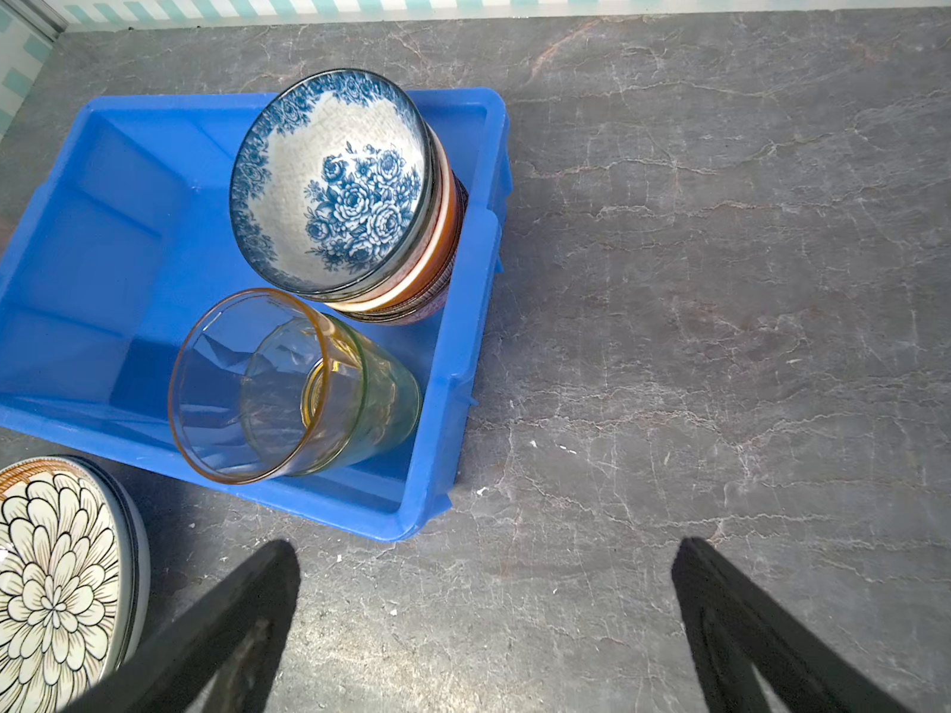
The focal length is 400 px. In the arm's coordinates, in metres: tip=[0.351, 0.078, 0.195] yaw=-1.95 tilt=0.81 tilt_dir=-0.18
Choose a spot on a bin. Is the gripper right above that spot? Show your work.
Bin: pixel (79, 260)
Where the gripper would land: (539, 515)
Offset right in the picture ≈ -0.365 m
Offset up in the picture ≈ 0.185 m
Picture right, in the arm's axes = (cos(yaw), sin(yaw)) = (cos(-1.95), sin(-1.95)) = (-0.370, -0.929)
Picture up, in the arm's axes = (-sin(yaw), cos(yaw)) = (0.929, -0.370)
Move = offset right * picture right + offset up * picture up = -0.365 * (-0.370, -0.929) + 0.185 * (0.929, -0.370) = (0.307, 0.271) m
Target = tip + move = (0.351, 0.078) + (0.307, 0.271) = (0.658, 0.349) m
Length of the move = sqrt(0.307^2 + 0.271^2) = 0.409 m
Lined up (within 0.02 m)? 0.409 >= 0.02, so no
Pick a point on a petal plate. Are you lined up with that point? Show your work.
Petal plate: pixel (30, 586)
Where the gripper would land: (539, 515)
Offset right in the picture ≈ -0.403 m
Offset up in the picture ≈ -0.052 m
Picture right, in the arm's axes = (cos(yaw), sin(yaw)) = (cos(-1.95), sin(-1.95)) = (-0.370, -0.929)
Picture up, in the arm's axes = (-sin(yaw), cos(yaw)) = (0.929, -0.370)
Move = offset right * picture right + offset up * picture up = -0.403 * (-0.370, -0.929) + (-0.052) * (0.929, -0.370) = (0.101, 0.394) m
Target = tip + move = (0.351, 0.078) + (0.101, 0.394) = (0.452, 0.472) m
Length of the move = sqrt(0.101^2 + 0.394^2) = 0.407 m
Lined up (within 0.02 m)? 0.407 >= 0.02, so no
